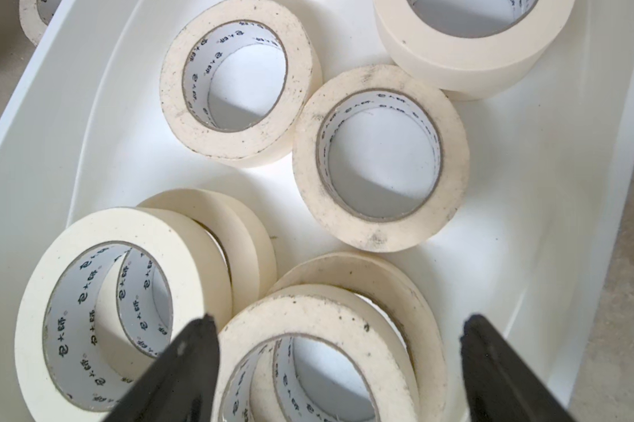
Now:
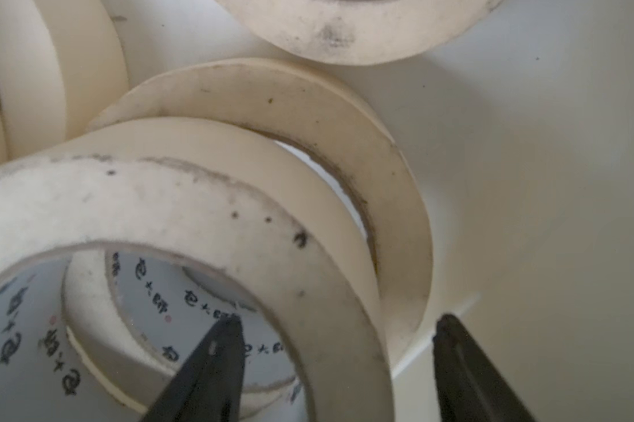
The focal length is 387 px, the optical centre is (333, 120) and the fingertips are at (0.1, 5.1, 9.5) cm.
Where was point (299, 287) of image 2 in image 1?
[368, 351]
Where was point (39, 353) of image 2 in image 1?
[242, 418]
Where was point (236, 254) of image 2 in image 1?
[341, 335]
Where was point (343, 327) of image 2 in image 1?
[389, 371]
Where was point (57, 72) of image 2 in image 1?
[257, 267]
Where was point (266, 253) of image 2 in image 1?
[353, 334]
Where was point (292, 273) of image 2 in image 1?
[364, 344]
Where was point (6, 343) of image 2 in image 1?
[234, 403]
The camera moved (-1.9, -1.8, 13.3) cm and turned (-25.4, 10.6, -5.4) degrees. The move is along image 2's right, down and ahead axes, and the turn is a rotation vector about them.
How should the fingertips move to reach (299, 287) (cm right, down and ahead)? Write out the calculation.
Same point in image 1: (368, 351)
Lens distortion: small, but non-square pixels can throw off triangulation
Depth by eye ≈ 7.8 cm
Right of the camera ≈ -0.7 cm
Down from the camera ≈ 3.1 cm
From the fingertips = (right, down, depth) - fingertips = (-0.7, 3.1, 7.8) - (0.1, 5.1, 9.5) = (-0.8, -2.0, -1.7) cm
Between the fingers? no
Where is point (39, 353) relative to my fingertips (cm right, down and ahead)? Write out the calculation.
Same point in image 1: (242, 418)
Lens distortion: small, but non-square pixels can throw off triangulation
Depth by eye ≈ 10.8 cm
Right of the camera ≈ -8.3 cm
Down from the camera ≈ 6.1 cm
From the fingertips = (right, down, depth) - fingertips = (-8.3, 6.1, 10.8) - (0.1, 5.1, 9.5) = (-8.4, 1.0, 1.3) cm
Between the fingers? no
